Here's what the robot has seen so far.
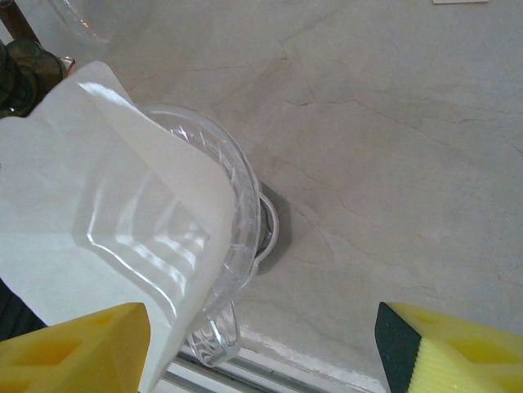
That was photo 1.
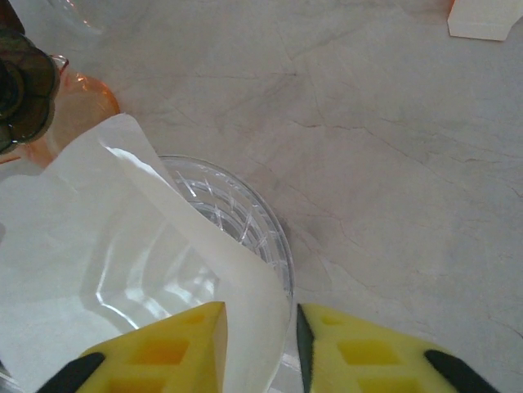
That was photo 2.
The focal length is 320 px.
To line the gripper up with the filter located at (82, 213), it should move seven centimetres to the left and one centimetre up.
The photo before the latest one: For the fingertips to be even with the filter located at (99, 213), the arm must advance seven centimetres.
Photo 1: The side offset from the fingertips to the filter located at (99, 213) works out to eight centimetres to the left.
